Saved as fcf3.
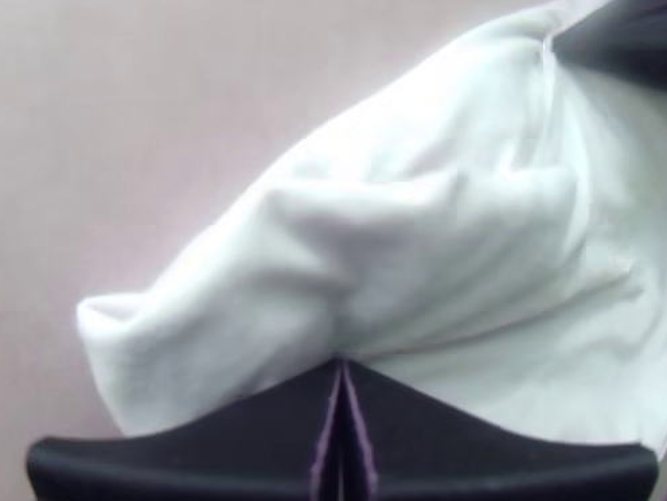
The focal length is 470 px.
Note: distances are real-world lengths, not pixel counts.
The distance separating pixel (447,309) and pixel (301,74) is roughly 70 mm.
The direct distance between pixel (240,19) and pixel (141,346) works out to 77 mm.
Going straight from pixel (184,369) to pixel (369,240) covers 48 mm.
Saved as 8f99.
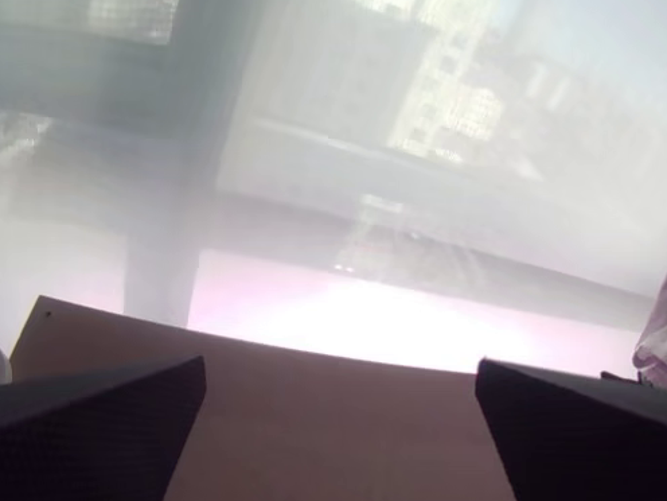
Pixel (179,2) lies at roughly 449 mm from the camera.
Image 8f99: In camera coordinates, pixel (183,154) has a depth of 557 mm.
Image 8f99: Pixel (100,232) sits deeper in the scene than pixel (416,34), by 112 mm.
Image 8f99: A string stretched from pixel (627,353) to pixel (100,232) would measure 1071 mm.
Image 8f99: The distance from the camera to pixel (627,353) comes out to 884 mm.
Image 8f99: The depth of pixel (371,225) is 644 mm.
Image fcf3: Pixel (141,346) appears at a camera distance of 79 mm.
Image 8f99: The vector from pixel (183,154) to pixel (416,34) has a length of 320 mm.
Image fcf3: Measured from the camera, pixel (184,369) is 83 mm away.
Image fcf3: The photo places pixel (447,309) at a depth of 117 mm.
